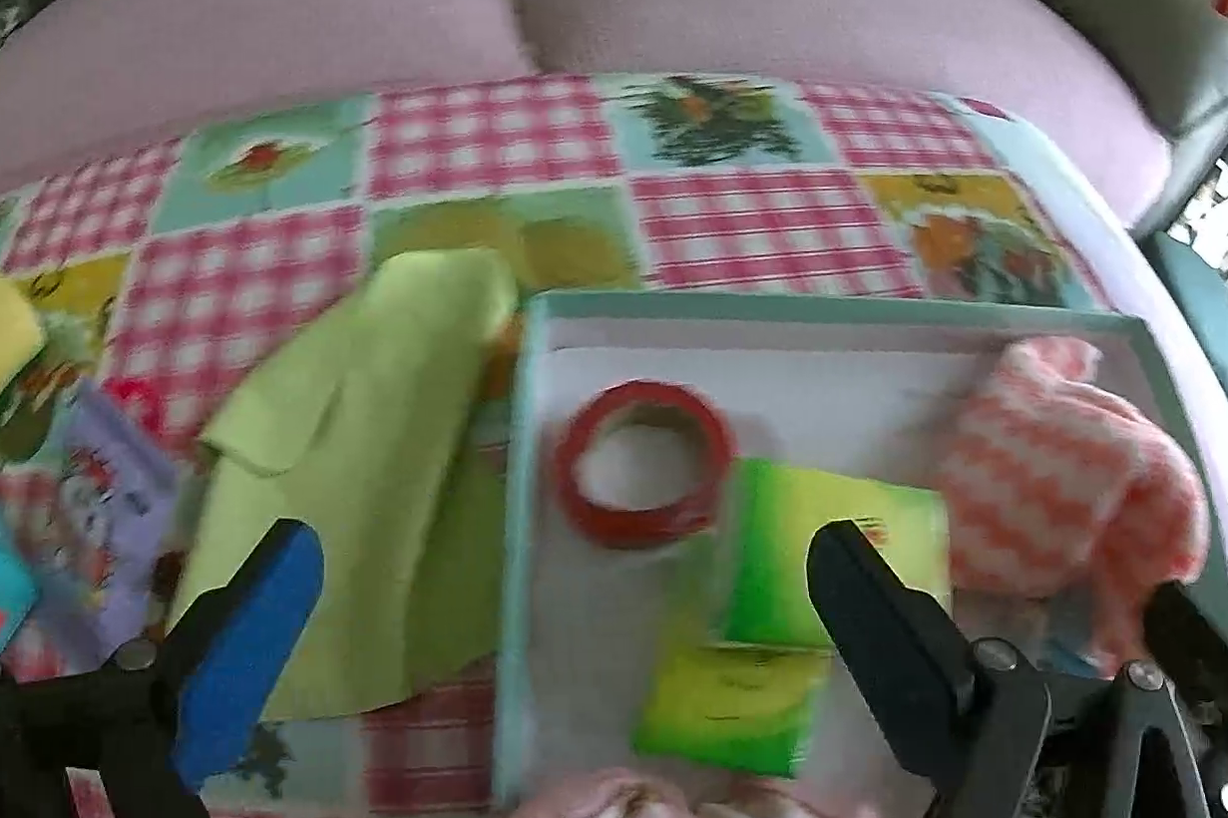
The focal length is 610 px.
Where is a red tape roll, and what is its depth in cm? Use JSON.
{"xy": [665, 406], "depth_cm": 19.6}
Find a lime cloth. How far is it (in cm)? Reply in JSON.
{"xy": [344, 433], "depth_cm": 20.5}
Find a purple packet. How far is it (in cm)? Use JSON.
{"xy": [101, 545], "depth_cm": 14.0}
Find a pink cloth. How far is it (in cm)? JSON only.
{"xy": [1059, 487], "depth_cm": 12.9}
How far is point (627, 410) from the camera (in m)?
0.197
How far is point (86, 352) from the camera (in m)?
0.222
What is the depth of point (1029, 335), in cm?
20.6
